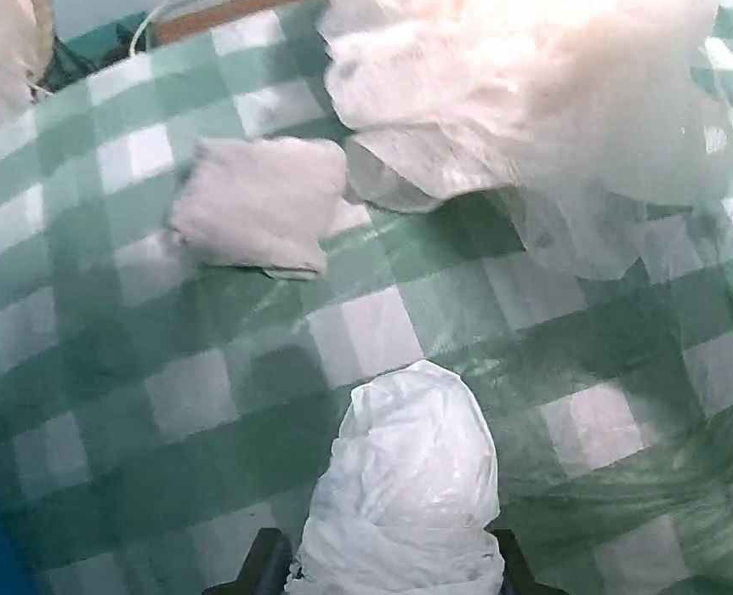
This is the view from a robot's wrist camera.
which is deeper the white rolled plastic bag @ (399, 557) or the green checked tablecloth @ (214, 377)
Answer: The green checked tablecloth is further away.
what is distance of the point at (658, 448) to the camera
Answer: The depth is 17.6cm.
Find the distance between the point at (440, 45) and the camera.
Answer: Around 14.0cm.
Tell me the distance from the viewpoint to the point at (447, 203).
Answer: Approximately 21.1cm.
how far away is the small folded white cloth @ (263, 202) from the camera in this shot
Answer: Looks like 16.5cm.
